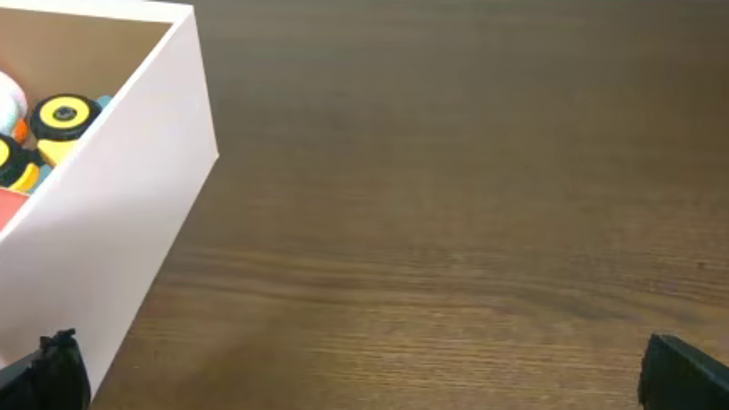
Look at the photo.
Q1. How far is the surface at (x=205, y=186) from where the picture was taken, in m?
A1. 0.324 m

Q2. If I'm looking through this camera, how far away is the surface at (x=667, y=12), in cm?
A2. 54.5 cm

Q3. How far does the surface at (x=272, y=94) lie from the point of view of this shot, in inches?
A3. 15.6 in

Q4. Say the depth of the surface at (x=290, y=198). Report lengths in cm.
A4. 32.2 cm

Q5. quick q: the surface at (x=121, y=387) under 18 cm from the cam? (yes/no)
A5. no

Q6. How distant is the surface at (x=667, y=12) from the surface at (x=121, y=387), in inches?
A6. 23.0 in

